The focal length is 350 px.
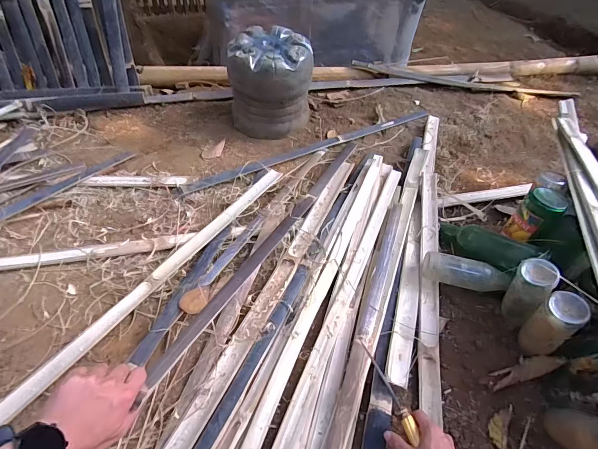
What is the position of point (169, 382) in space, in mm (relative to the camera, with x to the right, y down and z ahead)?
(-231, 280, 626)

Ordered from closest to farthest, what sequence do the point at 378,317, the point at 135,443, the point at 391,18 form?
the point at 135,443 → the point at 378,317 → the point at 391,18

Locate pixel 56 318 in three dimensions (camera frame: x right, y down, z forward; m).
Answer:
(-0.478, 0.185, 0.695)

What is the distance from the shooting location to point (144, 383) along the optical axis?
17.84 inches

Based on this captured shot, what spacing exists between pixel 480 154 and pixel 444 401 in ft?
2.662

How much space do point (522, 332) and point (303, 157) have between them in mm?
680

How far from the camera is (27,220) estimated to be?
84.9 cm

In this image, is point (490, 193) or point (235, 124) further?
point (235, 124)

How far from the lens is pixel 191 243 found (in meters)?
0.812

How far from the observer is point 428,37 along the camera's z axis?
1958mm

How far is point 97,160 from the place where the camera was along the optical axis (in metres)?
1.005

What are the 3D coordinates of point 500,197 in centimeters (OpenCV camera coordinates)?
(53.8, -7.2, 94.2)

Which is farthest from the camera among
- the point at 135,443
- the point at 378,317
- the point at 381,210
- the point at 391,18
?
the point at 391,18

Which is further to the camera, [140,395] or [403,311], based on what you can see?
[403,311]

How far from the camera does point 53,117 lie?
110.4 centimetres

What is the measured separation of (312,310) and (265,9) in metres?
1.113

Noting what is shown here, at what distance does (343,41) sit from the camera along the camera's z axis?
62.42 inches

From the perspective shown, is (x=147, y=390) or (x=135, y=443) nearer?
(x=147, y=390)

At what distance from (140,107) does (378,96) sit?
0.809 meters

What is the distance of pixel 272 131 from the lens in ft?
3.464

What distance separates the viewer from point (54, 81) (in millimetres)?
1132

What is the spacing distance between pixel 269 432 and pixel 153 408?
201 mm

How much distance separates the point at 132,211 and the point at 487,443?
2.926 ft
